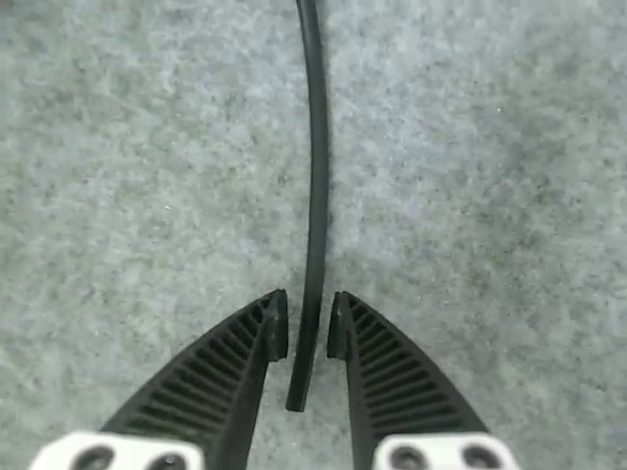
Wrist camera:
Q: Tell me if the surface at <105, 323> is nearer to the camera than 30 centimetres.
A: Yes
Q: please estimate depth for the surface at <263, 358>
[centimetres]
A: 11.0 centimetres
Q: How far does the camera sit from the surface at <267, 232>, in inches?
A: 5.3 inches
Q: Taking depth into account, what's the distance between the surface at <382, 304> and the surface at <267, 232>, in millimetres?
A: 42 millimetres
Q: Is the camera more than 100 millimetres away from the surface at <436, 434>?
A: No
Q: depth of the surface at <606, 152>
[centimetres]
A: 14.8 centimetres
